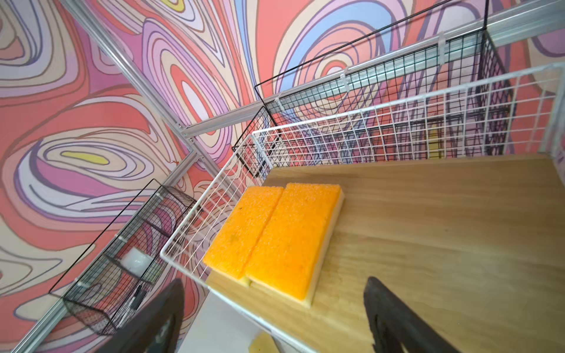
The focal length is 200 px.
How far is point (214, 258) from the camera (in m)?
0.23
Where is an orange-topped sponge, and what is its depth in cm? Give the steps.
Position in the image: (230, 250)
Edge pixels: (224, 274), (257, 186)
Size in the image = sqrt((257 - 224)^2 + (274 - 186)^2) = 94 px
Actual size ≈ 11.6 cm
Distance from the camera = focal length * actual size / size in the image = 200 * 11.6 / 94 = 24.7 cm
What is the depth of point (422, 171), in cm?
20.0
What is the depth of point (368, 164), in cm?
24.3
